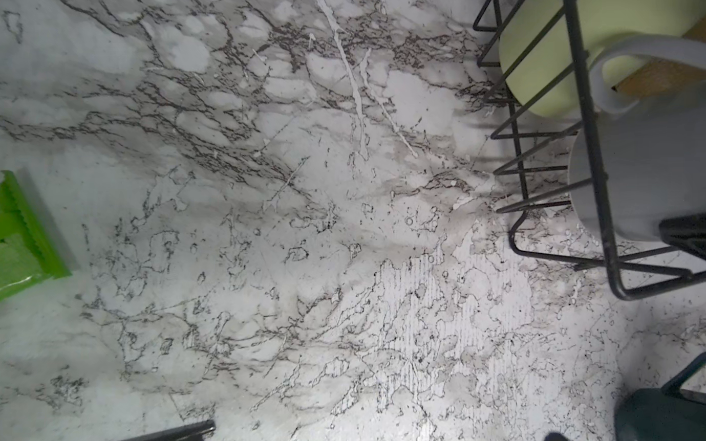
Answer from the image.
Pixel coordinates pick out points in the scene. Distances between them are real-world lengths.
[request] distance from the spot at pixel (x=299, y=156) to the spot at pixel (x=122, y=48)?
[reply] 113 millimetres.
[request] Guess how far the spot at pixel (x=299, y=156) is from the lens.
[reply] 235 millimetres.
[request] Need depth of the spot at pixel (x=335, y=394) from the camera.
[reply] 218 millimetres.
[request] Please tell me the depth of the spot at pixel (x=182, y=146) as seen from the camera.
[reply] 217 millimetres.
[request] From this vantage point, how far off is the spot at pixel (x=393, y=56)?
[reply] 265 millimetres.
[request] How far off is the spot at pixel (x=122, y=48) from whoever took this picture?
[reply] 217 millimetres.
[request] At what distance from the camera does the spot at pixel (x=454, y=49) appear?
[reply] 281 millimetres.
